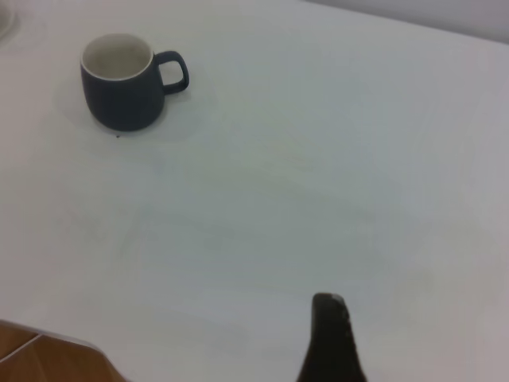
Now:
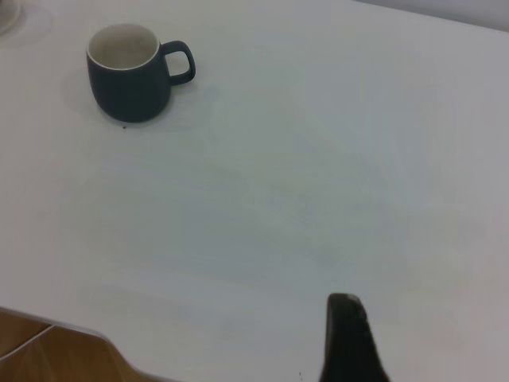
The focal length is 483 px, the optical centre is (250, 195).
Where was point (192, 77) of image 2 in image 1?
[186, 86]
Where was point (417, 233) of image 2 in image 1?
[408, 243]
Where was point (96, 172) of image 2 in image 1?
[89, 181]
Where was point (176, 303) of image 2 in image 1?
[168, 313]
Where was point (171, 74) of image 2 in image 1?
[165, 83]
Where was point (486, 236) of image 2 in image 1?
[475, 247]
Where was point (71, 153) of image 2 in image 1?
[65, 161]
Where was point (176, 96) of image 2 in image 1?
[170, 104]
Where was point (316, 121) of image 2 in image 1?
[309, 131]
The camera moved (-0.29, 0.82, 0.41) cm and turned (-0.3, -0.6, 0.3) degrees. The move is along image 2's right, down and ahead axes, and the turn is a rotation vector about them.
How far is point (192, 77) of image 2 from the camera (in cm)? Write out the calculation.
Match in image 1: (186, 86)
Lens distortion: small
With the camera's turn undone = (186, 86) rotated by (0.3, 0.6, -0.3) degrees = (190, 84)
Shift in y = 84 − 77 = 7 px, too small to triangulate
Estimated depth ≈ 61.5 cm
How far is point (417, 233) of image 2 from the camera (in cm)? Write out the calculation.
Match in image 1: (408, 243)
Lens distortion: small
With the camera's turn undone = (408, 243) rotated by (0.3, 0.6, -0.3) degrees = (414, 240)
Shift in y = 240 − 233 = 7 px, too small to triangulate
Estimated depth ≈ 53.1 cm
